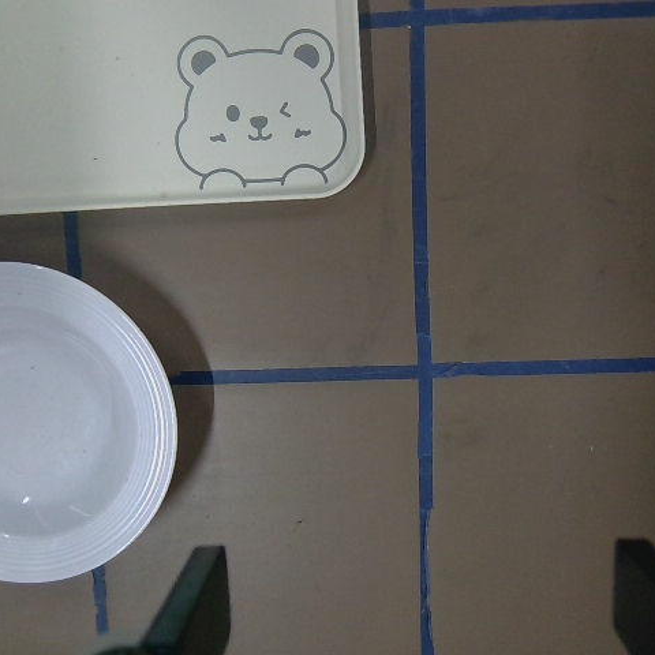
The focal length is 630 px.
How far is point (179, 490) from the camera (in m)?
0.461
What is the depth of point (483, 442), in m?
0.451
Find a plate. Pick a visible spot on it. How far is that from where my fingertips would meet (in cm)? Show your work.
Where the fingertips would meet: pixel (418, 560), depth ≈ 16.0 cm
Plate: pixel (53, 410), depth ≈ 44.9 cm
Ahead = object depth - fingertip depth = 44.9 - 16.0 = 28.9 cm
Right of the fingertips ≈ -24.0 cm
Down from the fingertips ≈ 0.2 cm
Total distance = sqrt(ahead^2 + right^2 + down^2) = sqrt(28.9^2 + (-24.0)^2 + 0.2^2) = 37.6 cm
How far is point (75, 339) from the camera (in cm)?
43.3
